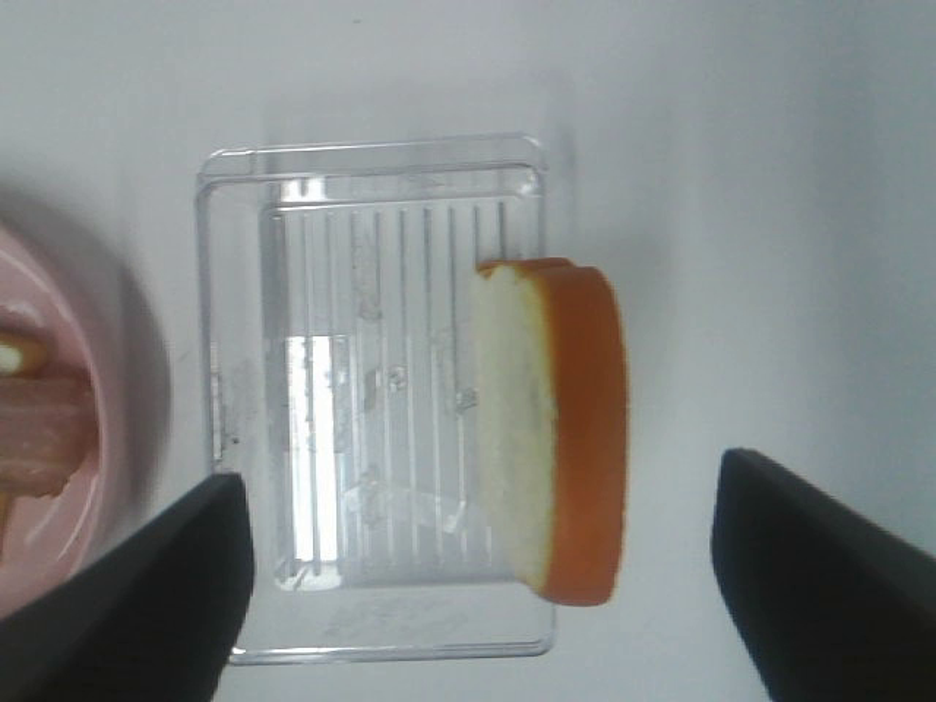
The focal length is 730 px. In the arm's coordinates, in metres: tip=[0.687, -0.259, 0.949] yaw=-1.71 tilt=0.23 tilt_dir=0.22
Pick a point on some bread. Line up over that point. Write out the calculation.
Bread: at (547, 325)
Where the gripper would land: (492, 356)
Gap right in the image ~ 0.016 m
Gap up in the image ~ 0.019 m
Image right, in the arm's axes = (cos(yaw), sin(yaw)) = (cos(-1.71), sin(-1.71)) = (-0.139, -0.990)
Image up, in the arm's axes = (-sin(yaw), cos(yaw)) = (0.990, -0.139)
Move = gap right * image right + gap up * image up = 0.016 * (-0.139, -0.990) + 0.019 * (0.990, -0.139) = (0.017, -0.018) m
New position = tip + move = (0.687, -0.259) + (0.017, -0.018) = (0.704, -0.277) m
Distance to move = sqrt(0.017**2 + (-0.018)**2) = 0.025 m
Lined up before the move (within 0.02 m)? 0.025 >= 0.02, so no
